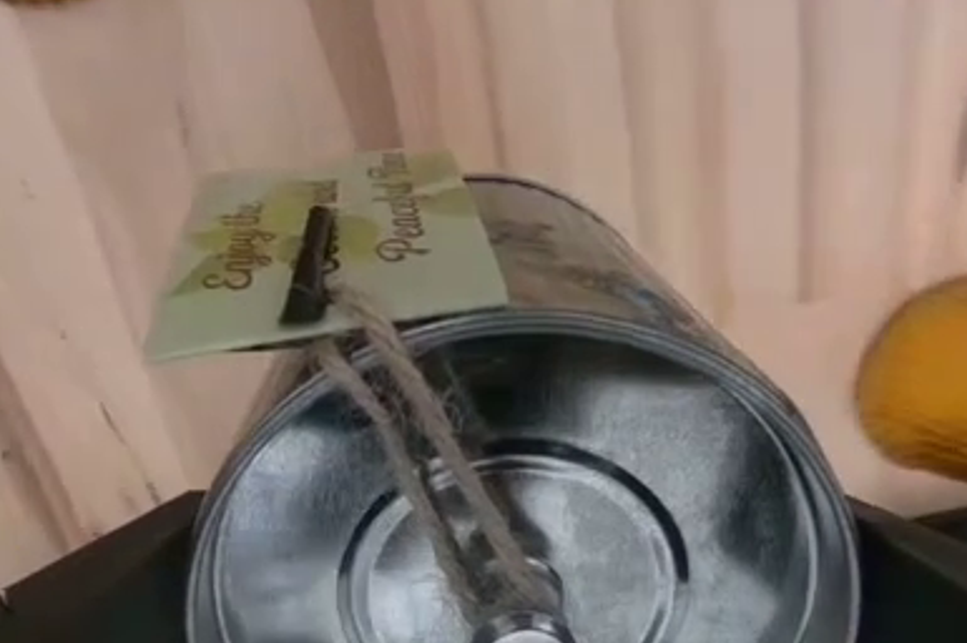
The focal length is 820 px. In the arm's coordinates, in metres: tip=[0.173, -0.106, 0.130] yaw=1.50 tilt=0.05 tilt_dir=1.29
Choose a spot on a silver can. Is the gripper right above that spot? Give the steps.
Silver can: at (523, 606)
Spot straight below the gripper: (503, 522)
Error right in the picture ≈ -0.001 m
Error up in the picture ≈ 0.002 m
Picture right, in the arm's axes = (cos(yaw), sin(yaw)) = (cos(1.50), sin(1.50)) = (0.071, 0.997)
Picture up, in the arm's axes = (-sin(yaw), cos(yaw)) = (-0.997, 0.071)
Move = error right × picture right + error up × picture up = -0.001 × (0.071, 0.997) + 0.002 × (-0.997, 0.071) = (-0.002, -0.001) m
Target = tip + move = (0.173, -0.106) + (-0.002, -0.001) = (0.171, -0.107) m
Distance to move = √((-0.002)² + (-0.001)²) = 0.002 m
Lined up (within 0.02 m)? 0.002 < 0.02, so yes
